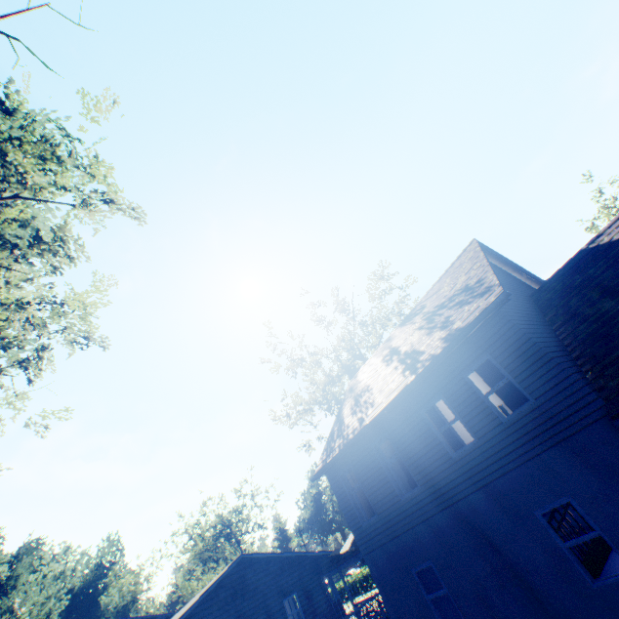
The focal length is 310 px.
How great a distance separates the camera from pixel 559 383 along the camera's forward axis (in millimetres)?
7679

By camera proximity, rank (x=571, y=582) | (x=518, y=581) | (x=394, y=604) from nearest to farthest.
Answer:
1. (x=571, y=582)
2. (x=518, y=581)
3. (x=394, y=604)

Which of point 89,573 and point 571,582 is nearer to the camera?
point 571,582

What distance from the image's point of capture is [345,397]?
18466 millimetres

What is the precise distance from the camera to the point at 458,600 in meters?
9.31

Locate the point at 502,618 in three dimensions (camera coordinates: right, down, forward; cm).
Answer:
(518, 831, 841)

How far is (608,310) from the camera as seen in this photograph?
8561mm

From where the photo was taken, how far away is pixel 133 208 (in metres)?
11.2

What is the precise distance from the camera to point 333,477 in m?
13.7

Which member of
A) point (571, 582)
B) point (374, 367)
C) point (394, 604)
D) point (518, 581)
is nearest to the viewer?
point (571, 582)

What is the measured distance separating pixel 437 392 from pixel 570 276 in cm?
637

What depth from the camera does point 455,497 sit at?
9520 millimetres

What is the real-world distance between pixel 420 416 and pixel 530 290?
832 centimetres

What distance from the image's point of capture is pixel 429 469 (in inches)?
403

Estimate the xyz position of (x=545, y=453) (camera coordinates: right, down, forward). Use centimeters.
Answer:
(591, 362, 784)

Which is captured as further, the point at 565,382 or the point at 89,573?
the point at 89,573

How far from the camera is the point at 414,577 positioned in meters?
10.5

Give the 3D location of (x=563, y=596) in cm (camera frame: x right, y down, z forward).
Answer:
(604, 681, 744)

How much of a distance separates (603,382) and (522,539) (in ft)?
14.9

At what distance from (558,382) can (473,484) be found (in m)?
3.88

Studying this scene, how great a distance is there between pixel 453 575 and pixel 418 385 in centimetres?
563

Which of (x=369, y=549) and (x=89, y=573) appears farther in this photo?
(x=89, y=573)

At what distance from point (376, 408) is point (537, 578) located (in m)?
5.99
